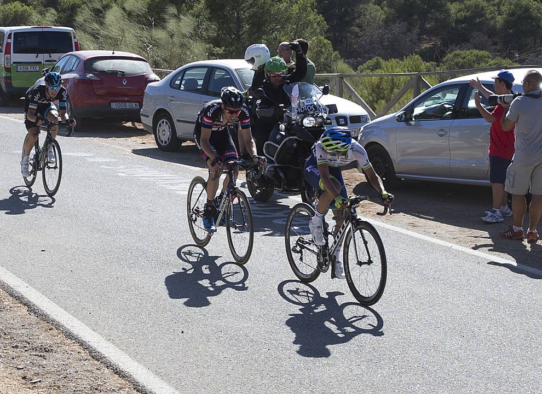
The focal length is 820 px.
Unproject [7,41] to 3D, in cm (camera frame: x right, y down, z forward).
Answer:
(-740, -437, 2308)

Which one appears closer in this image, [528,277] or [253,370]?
[253,370]

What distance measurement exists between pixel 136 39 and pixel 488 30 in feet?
128

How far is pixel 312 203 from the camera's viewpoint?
7.18m

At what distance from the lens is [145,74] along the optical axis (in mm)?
18638

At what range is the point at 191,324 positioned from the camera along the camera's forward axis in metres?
6.17

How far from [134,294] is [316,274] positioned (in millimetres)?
1565

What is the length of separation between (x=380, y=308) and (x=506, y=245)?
281cm

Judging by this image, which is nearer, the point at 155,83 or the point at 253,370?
the point at 253,370

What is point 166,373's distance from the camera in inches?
205

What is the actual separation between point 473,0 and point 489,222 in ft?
197

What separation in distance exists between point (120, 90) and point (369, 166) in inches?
498

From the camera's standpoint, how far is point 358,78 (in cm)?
1816

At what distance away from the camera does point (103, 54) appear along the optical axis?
61.0 feet

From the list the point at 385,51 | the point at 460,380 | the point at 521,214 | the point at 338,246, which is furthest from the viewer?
the point at 385,51

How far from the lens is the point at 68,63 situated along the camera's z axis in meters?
19.3

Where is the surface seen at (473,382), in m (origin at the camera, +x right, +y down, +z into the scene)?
(1.25, 1.14, 5.02)

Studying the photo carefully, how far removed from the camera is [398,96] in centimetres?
1572

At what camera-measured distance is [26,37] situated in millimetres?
23205

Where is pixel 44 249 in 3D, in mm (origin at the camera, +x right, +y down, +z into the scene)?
(-2283, 530, 8309)

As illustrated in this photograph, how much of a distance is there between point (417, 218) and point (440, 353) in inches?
191

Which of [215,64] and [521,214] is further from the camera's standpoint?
[215,64]

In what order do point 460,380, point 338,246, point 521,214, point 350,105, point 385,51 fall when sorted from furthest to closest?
point 385,51, point 350,105, point 521,214, point 338,246, point 460,380
